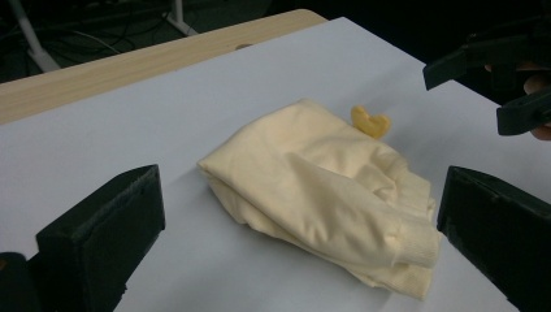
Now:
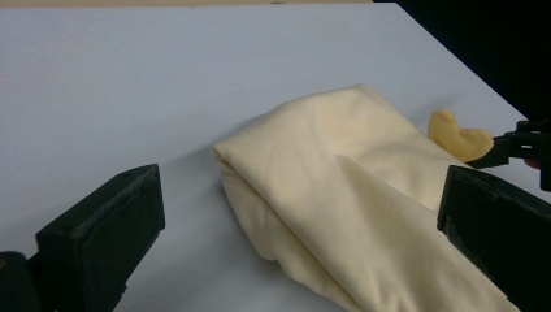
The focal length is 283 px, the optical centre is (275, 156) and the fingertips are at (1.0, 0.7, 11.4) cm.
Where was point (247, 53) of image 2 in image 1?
[219, 94]
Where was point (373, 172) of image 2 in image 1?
[310, 159]
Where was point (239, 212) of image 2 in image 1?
[221, 200]
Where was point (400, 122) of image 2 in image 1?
[332, 120]
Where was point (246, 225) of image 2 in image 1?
[226, 206]
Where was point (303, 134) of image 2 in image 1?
[255, 144]
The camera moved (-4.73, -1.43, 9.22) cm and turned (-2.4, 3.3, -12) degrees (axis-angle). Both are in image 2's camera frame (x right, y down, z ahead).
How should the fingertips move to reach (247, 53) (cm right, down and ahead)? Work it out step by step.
Same point in image 1: (219, 94)
Lens distortion: small
Corrected for the turn = (219, 94) rotated by (2.4, -3.3, 12) degrees = (217, 68)
Shift in x = 217 - 247 = -30 px
Pixels from centre = 217 - 275 = -58 px
Depth = (focal length · move right - pixels from centre · move ahead) / shift = (283 · (-4.73) - (-58) · 9.22) / (-30) = (-1338.59 - (-534.76)) / (-30) = -803.83 / (-30) = 26.8 cm
Right of the camera = (x - centre x) · depth / focal length = (247 - 275) · 26.8 / 283 = -2.7 cm
Down from the camera = (y - centre y) · depth / focal length = (53 - 156) · 26.8 / 283 = -9.8 cm
From the fingertips = (right, down, depth) - fingertips = (-2.7, -9.8, 26.8) - (1.0, 0.7, 11.4) = (-3.7, -10.5, 15.4) cm
If I closed now, would that point be between the fingertips? no
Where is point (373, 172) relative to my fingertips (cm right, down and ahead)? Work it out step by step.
Same point in image 1: (310, 159)
Lens distortion: small
Corrected for the turn = (310, 159) rotated by (2.4, -3.3, 12) degrees = (294, 153)
Shift in x = 294 - 373 = -79 px
Pixels from centre = 294 - 275 = 19 px
Depth = (focal length · move right - pixels from centre · move ahead) / shift = (283 · (-4.73) - 19 · 9.22) / (-79) = (-1338.59 - 175.18) / (-79) = -1513.77 / (-79) = 19.2 cm
Right of the camera = (x - centre x) · depth / focal length = (373 - 275) · 19.2 / 283 = 6.6 cm
Down from the camera = (y - centre y) · depth / focal length = (172 - 156) · 19.2 / 283 = 1.1 cm
From the fingertips = (right, down, depth) - fingertips = (6.6, 1.1, 19.2) - (1.0, 0.7, 11.4) = (5.6, 0.4, 7.8) cm
If I closed now, would that point be between the fingertips? no
